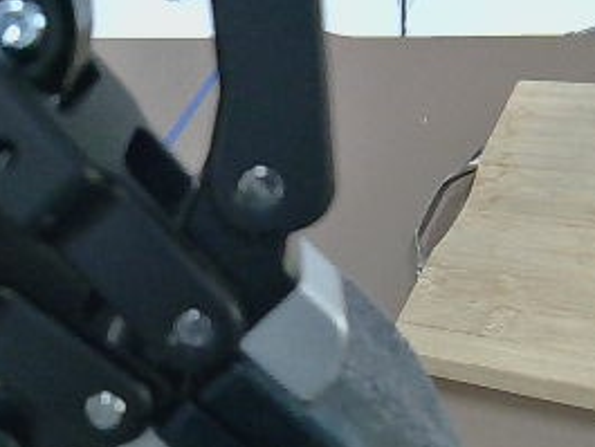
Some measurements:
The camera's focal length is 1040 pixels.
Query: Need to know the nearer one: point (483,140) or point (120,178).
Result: point (120,178)
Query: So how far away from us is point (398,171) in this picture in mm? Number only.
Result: 695
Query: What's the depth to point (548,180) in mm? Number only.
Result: 633
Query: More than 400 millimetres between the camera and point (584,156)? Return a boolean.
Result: true
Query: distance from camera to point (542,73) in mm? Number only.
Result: 738
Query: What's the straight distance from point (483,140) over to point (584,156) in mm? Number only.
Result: 76
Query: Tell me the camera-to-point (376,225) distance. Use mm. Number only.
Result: 661
